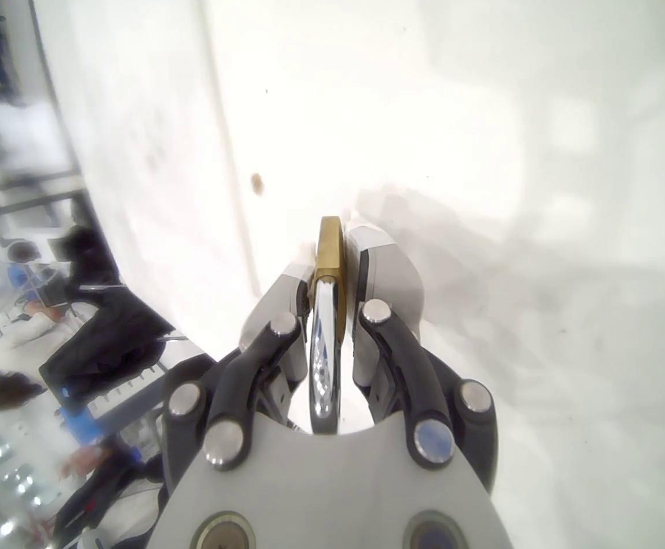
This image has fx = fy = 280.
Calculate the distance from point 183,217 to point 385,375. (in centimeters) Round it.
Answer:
approx. 24 cm
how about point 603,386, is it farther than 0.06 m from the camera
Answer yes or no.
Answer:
yes
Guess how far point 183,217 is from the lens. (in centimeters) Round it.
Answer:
approx. 25 cm
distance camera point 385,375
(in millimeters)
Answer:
approx. 77 mm
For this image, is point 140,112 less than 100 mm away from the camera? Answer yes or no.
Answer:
no
